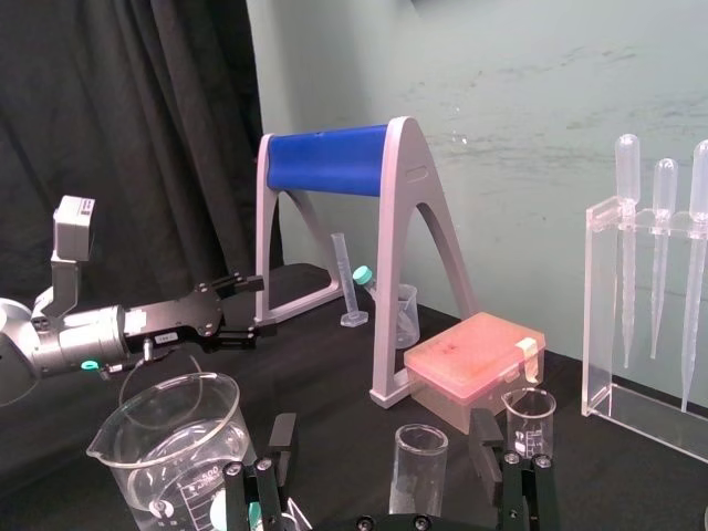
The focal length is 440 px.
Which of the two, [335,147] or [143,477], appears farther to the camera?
[335,147]

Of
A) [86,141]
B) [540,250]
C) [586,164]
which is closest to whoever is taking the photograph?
[586,164]

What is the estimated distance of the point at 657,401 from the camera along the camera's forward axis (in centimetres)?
38.2

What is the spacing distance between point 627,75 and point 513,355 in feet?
1.395

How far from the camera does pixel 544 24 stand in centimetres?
62.7

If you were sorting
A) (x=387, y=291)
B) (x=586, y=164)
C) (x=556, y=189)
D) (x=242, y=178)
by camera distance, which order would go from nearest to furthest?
(x=387, y=291)
(x=586, y=164)
(x=556, y=189)
(x=242, y=178)

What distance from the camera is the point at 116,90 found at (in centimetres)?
105.1

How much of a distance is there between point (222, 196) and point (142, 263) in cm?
41.5

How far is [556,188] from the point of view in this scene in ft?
2.291

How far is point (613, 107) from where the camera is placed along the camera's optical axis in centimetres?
59.2

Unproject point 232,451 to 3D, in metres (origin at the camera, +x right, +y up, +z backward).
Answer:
(-0.083, -0.119, -0.288)

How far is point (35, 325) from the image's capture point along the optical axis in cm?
39.0

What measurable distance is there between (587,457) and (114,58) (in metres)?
1.214

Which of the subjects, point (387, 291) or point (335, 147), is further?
point (335, 147)

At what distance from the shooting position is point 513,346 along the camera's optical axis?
415 millimetres

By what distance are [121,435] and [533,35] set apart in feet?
2.366

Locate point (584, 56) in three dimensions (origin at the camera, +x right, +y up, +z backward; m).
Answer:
(0.314, 0.300, -0.599)

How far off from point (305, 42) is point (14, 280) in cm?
96.2

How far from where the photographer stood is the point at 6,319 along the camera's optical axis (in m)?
0.400

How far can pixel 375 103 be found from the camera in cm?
97.9

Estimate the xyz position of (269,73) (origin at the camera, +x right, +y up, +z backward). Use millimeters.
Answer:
(-271, 606, -1318)

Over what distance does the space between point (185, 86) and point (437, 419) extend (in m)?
0.832

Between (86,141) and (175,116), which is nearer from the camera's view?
(175,116)
